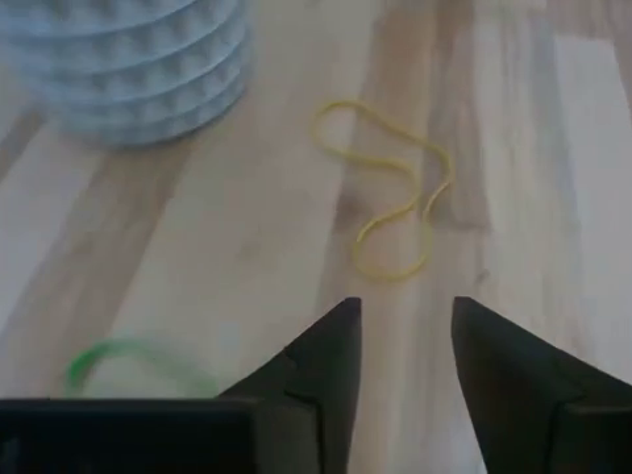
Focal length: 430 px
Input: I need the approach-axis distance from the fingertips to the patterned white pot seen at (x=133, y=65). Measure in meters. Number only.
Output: 0.12
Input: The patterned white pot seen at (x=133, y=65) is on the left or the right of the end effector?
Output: left
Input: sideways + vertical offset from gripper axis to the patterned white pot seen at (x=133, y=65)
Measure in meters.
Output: 0.12 left, then 0.06 up
